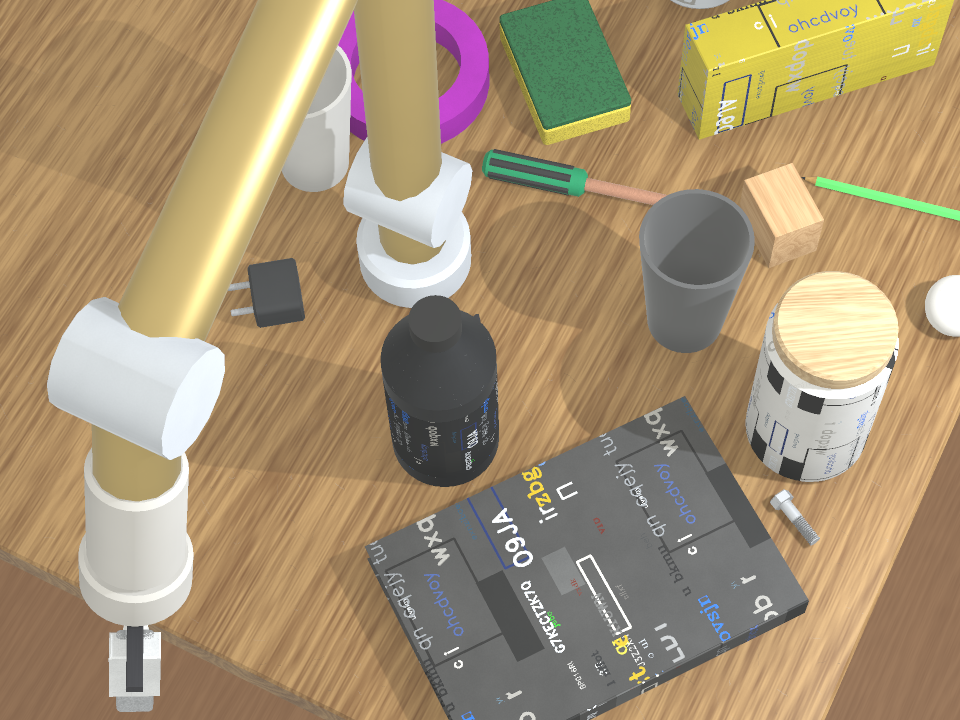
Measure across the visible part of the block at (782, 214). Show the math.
Physical size ≈ 6.0 cm
Edge pixels: (764, 173), (800, 256)
Size in pixels = √((800 - 764)² + (256 - 173)²) = 90 px
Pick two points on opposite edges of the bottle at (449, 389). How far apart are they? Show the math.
Physical size ≈ 6.6 cm
Edge pixels: (385, 396), (497, 385)
Size in pixels = √((497 - 385)² + (396 - 385)²) = 113 px
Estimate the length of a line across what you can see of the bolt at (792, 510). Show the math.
Physical size ≈ 3.7 cm
Edge pixels: (776, 494), (819, 537)
Size in pixels = √((819 - 776)² + (537 - 494)²) = 61 px
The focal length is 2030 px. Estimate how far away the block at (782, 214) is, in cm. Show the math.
Depth = focal length · physical size / size in pixels = 2030 · 6.0 / 90 = 135.3 cm
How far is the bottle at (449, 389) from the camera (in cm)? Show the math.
Depth = focal length · physical size / size in pixels = 2030 · 6.6 / 113 = 118.6 cm
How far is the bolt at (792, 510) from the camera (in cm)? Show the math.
Depth = focal length · physical size / size in pixels = 2030 · 3.7 / 61 = 123.1 cm
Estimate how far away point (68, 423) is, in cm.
130.4
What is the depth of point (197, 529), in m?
1.270
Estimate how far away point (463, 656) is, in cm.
120.6
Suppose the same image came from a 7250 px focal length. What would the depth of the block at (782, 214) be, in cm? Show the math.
Depth = focal length · physical size / size in pixels = 7250 · 6.0 / 90 = 483.3 cm
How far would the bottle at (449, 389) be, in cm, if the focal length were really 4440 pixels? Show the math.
Depth = focal length · physical size / size in pixels = 4440 · 6.6 / 113 = 259.3 cm
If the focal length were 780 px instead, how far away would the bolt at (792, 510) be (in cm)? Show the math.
Depth = focal length · physical size / size in pixels = 780 · 3.7 / 61 = 47.3 cm
